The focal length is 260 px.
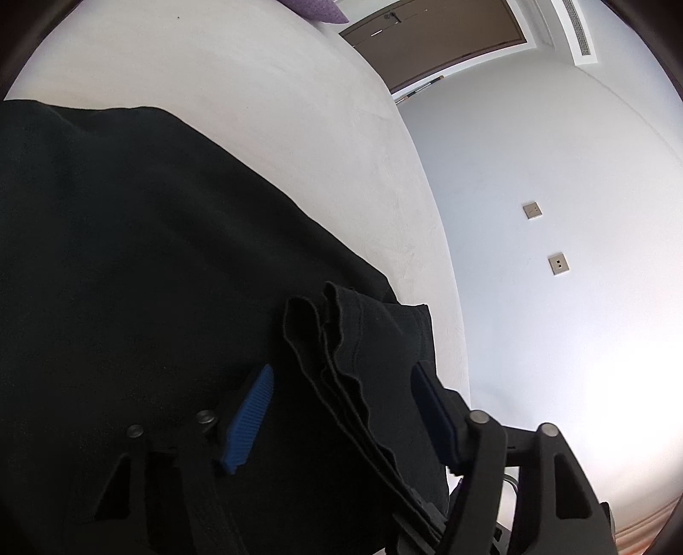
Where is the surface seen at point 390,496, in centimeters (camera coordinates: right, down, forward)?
(1.8, 7.8, 7.8)

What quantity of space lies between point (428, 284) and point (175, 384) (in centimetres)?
36.9

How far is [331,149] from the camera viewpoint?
0.29 meters

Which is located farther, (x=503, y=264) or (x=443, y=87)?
(x=443, y=87)

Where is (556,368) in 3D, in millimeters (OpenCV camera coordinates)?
(1083, 375, 963)

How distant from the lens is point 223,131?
0.16 metres

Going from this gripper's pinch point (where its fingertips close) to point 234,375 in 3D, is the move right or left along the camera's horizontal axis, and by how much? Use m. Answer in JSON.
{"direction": "left", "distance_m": 0.049}

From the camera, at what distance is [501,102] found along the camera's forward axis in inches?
62.49

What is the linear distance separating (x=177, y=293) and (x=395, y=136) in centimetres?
69.6

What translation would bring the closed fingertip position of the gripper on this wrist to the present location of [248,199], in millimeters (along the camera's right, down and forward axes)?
(-56, -92, 12)

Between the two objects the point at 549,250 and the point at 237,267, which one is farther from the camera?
the point at 549,250

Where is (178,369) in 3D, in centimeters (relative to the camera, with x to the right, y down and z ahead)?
(-6.8, 3.1, 9.0)

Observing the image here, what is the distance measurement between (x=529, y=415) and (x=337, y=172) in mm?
1411

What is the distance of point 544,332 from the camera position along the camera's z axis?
1065 millimetres

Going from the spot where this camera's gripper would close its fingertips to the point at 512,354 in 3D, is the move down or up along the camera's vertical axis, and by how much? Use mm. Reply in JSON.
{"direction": "down", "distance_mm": 278}

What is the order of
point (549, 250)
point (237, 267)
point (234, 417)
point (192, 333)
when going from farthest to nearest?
point (549, 250) → point (237, 267) → point (192, 333) → point (234, 417)

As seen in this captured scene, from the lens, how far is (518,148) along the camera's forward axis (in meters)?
1.39

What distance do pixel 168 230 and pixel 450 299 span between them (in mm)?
459

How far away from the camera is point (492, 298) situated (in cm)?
130.8

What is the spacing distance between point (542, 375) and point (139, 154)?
1.53 metres

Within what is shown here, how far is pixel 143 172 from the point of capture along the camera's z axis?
0.09 meters

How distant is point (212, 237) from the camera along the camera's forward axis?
12.1 centimetres

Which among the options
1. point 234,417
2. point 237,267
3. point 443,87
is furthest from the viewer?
point 443,87

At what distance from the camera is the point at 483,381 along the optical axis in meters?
1.21

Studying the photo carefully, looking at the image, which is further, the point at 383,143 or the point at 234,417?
the point at 383,143

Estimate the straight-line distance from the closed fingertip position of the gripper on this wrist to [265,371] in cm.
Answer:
4.3

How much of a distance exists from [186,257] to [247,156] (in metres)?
0.11
